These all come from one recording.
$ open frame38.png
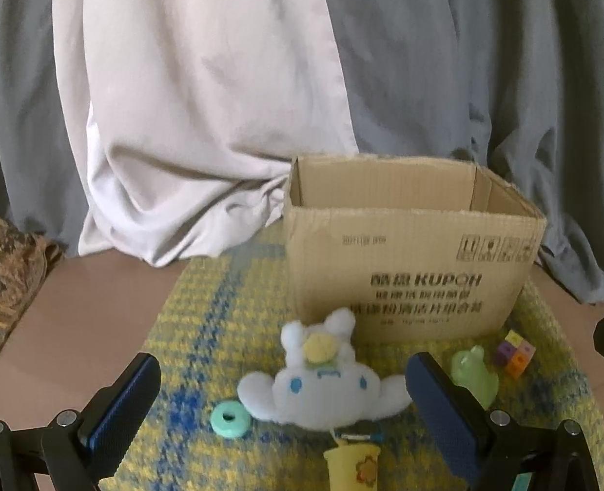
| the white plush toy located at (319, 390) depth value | 0.197 meters |
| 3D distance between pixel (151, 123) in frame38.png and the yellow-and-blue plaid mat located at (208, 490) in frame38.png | 0.395 meters |
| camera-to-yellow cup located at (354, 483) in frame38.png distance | 0.150 meters |
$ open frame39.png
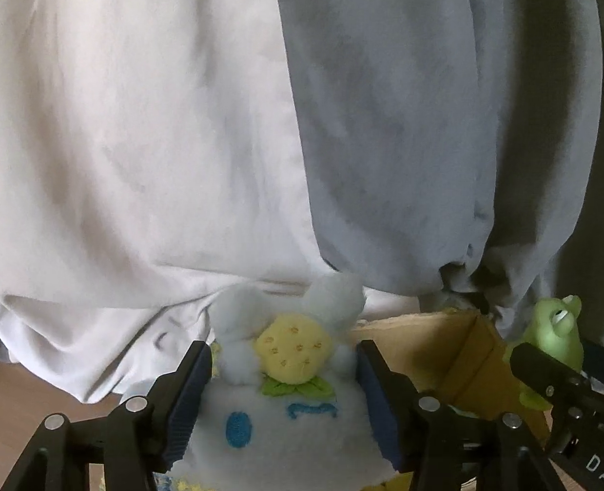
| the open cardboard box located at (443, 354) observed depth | 0.270 meters |
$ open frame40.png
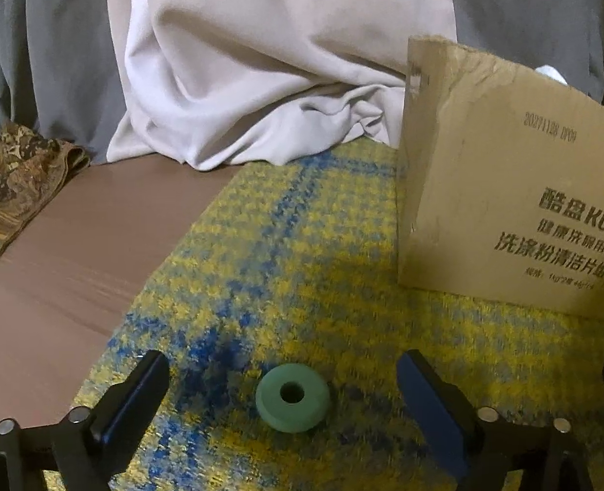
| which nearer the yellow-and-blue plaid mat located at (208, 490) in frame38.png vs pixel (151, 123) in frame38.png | the yellow-and-blue plaid mat located at (208, 490) in frame38.png |
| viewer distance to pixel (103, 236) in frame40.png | 0.258 meters |
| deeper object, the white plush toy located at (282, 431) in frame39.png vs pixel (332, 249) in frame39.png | pixel (332, 249) in frame39.png |
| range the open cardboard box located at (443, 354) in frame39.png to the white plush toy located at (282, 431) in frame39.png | 0.246 meters |
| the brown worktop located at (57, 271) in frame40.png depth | 0.222 meters |
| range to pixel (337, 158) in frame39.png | 0.305 meters |
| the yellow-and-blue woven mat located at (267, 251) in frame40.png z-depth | 0.224 meters |
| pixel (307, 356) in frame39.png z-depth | 0.097 meters |
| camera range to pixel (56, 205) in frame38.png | 0.503 meters |
